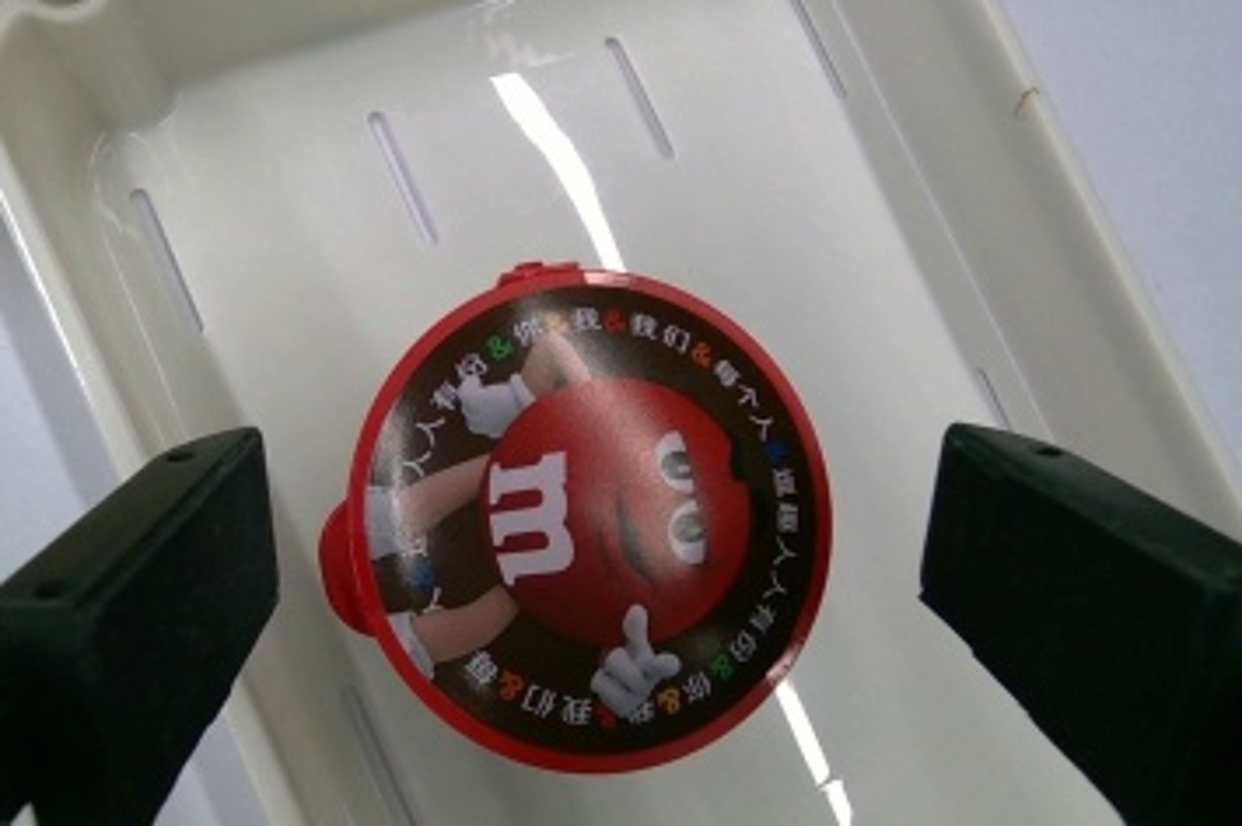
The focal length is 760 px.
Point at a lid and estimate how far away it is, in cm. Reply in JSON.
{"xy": [575, 540], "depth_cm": 9.3}
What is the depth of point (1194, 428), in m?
0.165
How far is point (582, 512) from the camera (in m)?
0.093
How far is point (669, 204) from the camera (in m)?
0.189
